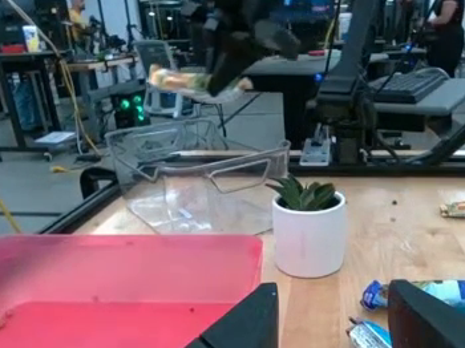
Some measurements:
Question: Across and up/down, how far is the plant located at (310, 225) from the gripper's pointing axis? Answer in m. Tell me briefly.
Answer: Shift 0.008 metres right and 0.092 metres down.

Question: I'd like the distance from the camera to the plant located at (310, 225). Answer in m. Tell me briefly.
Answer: Estimated at 0.417 metres.

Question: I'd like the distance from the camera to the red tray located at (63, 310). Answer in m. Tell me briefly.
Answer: Estimated at 0.403 metres.

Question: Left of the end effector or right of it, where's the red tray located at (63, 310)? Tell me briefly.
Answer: Left for the red tray located at (63, 310).

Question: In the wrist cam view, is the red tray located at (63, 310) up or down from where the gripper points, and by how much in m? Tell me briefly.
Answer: Roughly 0.162 metres down.

